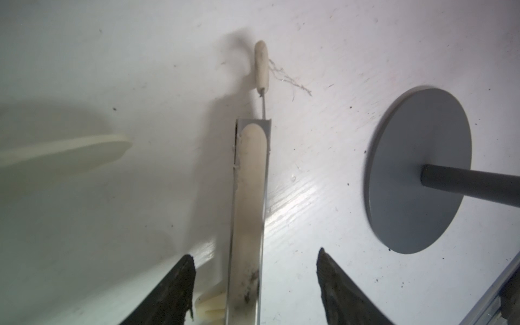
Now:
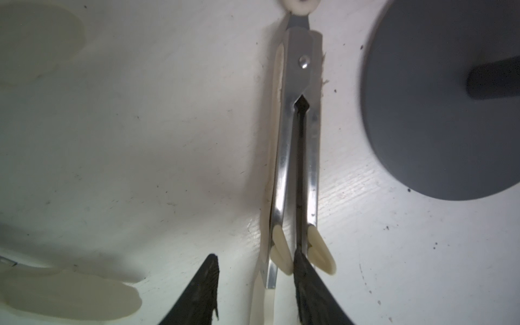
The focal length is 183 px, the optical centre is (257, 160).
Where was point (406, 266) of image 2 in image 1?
[386, 305]
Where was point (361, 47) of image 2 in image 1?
[365, 151]
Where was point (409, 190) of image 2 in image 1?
[389, 250]
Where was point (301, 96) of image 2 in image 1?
moved
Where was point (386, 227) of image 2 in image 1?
[376, 280]
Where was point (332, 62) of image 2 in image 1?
[347, 163]
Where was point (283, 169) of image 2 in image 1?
moved
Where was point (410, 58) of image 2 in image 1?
[393, 160]
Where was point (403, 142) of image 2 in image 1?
[388, 218]
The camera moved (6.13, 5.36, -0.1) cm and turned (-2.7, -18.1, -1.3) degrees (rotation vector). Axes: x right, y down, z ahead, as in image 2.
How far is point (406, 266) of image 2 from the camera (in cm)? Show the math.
In image 1: (386, 305)
Lens distortion: small, but non-square pixels can throw off triangulation
Depth ~ 13.6 cm
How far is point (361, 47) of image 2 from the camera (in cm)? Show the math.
In image 1: (365, 151)
Lens distortion: small, but non-square pixels can throw off triangulation
Depth ~ 10.9 cm
